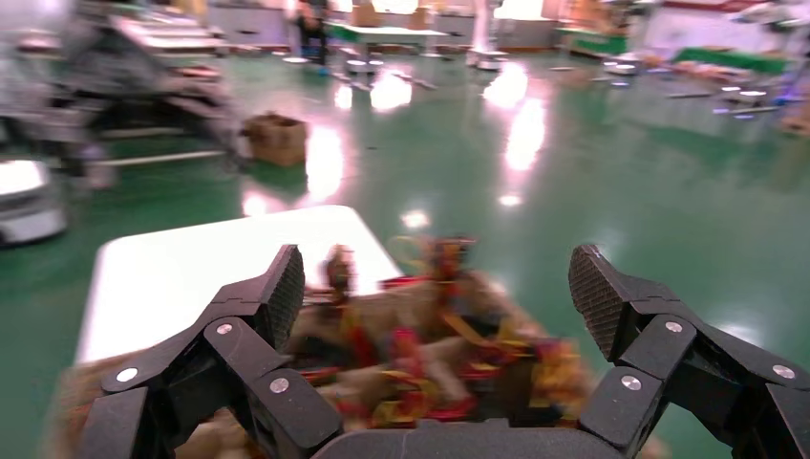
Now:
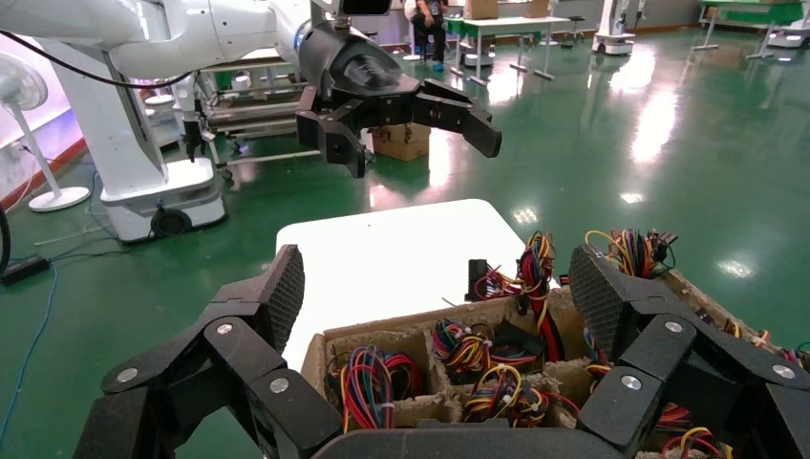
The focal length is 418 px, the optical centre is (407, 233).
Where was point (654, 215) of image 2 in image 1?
[525, 218]
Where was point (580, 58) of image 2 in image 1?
[458, 71]
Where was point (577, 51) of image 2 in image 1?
[455, 64]
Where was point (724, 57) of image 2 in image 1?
[576, 79]
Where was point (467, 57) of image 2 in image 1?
[350, 63]
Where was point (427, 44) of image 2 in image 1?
[310, 47]
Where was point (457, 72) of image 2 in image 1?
[340, 77]
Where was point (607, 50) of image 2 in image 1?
[482, 65]
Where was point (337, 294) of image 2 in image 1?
[172, 312]
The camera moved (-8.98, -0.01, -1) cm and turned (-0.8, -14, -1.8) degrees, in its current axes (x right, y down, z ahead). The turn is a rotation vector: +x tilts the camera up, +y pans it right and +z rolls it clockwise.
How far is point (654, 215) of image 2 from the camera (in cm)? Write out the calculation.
Same point in image 1: (525, 218)
Lens distortion: small
Corrected for the turn = (525, 218) rotated by (0.8, 14, 1.8) degrees = (647, 216)
Disparity in x = 647 - 654 = -7 px, too small to triangulate
Depth: about 227.2 cm
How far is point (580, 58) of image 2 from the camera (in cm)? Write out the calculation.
Same point in image 1: (458, 71)
Lens distortion: small
Corrected for the turn = (458, 71) rotated by (0.8, 14, 1.8) degrees = (573, 57)
Disparity in x = 573 - 580 = -7 px, too small to triangulate
Depth: about 521.3 cm
